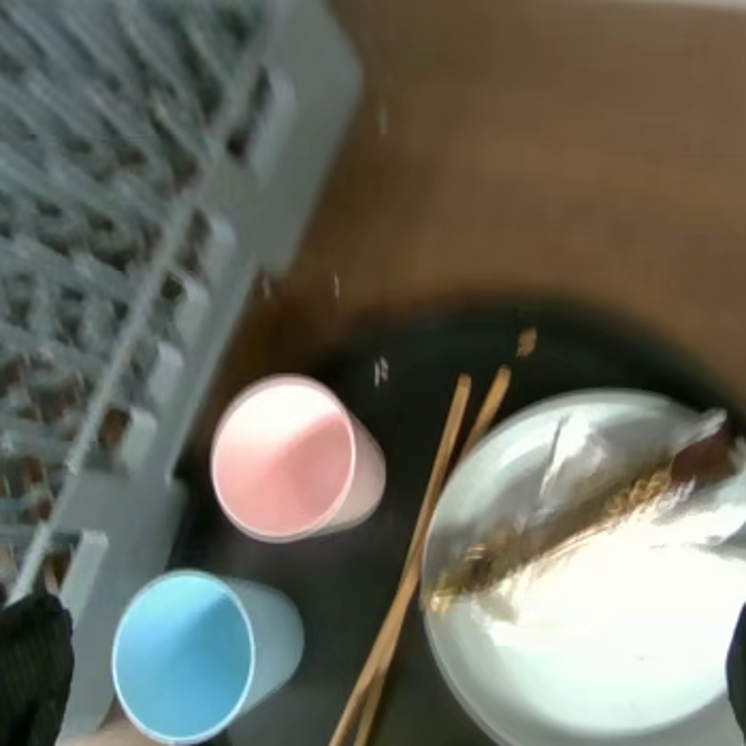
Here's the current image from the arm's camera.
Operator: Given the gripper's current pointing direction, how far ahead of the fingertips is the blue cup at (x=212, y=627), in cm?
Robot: Approximately 21.5 centimeters.
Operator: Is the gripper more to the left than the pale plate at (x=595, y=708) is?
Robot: Yep.
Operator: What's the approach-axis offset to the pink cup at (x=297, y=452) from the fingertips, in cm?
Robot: Approximately 24.8 centimeters.
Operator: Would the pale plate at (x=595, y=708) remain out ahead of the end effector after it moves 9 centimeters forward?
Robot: Yep.
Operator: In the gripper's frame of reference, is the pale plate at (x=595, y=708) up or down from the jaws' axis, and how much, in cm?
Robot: Down 21.9 centimeters.
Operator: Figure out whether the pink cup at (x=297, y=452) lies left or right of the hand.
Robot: Left.
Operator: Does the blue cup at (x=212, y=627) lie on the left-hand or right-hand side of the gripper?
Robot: Left.
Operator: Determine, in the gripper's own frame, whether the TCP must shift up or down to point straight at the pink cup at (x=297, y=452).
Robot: Down.
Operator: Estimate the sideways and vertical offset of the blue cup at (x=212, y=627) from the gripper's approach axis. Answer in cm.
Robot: Left 10.3 centimeters, then down 21.0 centimeters.
